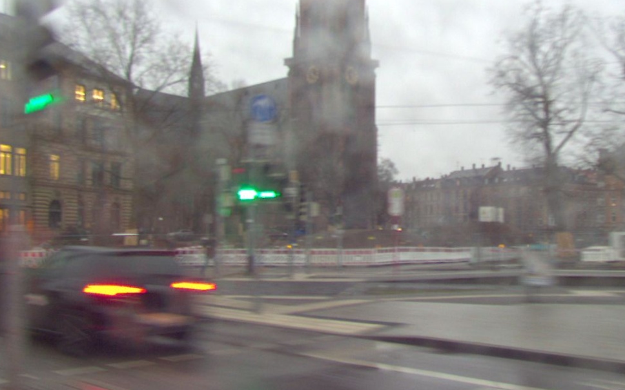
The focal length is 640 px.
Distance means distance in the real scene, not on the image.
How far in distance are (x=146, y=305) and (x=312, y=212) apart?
21083 millimetres

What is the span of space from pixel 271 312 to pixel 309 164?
48053mm

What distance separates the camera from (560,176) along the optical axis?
48950 mm

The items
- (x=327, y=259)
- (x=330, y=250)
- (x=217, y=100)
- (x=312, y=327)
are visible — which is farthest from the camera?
(x=217, y=100)

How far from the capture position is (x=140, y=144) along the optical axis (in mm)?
54893

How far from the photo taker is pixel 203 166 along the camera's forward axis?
50.6 m

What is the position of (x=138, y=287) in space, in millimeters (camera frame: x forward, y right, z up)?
(7659, -2002, -1063)

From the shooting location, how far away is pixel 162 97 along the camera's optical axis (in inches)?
2247

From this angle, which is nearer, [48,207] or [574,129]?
[574,129]

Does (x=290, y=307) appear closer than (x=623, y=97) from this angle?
Yes

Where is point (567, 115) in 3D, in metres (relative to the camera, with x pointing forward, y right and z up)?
(47.09, 19.17, 5.81)

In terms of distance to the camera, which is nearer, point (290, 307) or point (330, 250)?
point (290, 307)

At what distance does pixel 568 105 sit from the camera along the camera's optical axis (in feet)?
157

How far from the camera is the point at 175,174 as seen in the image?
54282 millimetres

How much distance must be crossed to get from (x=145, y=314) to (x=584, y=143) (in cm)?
4305

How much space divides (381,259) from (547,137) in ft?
67.6

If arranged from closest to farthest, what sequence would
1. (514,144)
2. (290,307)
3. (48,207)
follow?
1. (290,307)
2. (514,144)
3. (48,207)

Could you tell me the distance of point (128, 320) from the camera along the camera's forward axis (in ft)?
24.1

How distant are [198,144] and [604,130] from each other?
3165cm

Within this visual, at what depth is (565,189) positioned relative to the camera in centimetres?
5178

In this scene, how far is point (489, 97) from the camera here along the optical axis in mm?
53016

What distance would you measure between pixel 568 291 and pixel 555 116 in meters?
36.6

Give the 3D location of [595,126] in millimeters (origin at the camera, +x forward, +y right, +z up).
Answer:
(49026, 22221, 5216)
